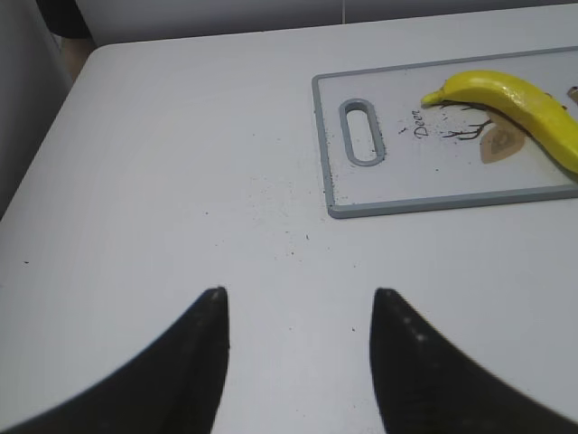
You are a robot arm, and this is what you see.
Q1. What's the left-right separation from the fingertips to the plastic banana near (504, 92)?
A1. right 21.5 cm

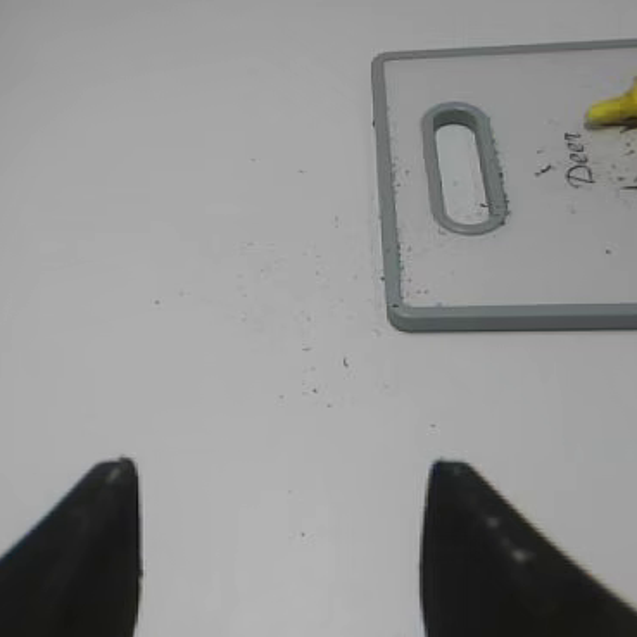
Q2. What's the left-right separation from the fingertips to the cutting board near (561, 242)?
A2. right 14.9 cm

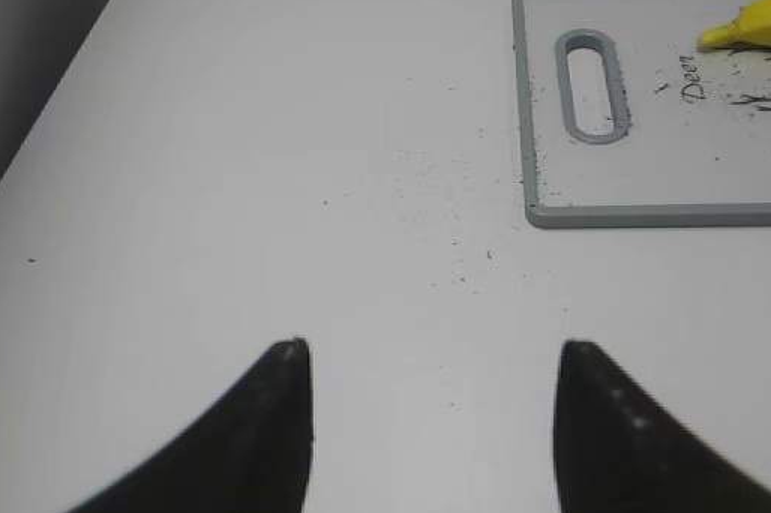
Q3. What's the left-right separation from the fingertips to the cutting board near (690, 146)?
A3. right 15.7 cm

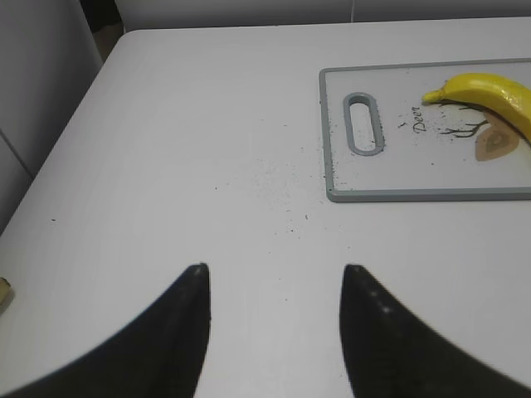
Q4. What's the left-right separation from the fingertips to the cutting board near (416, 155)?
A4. right 15.6 cm

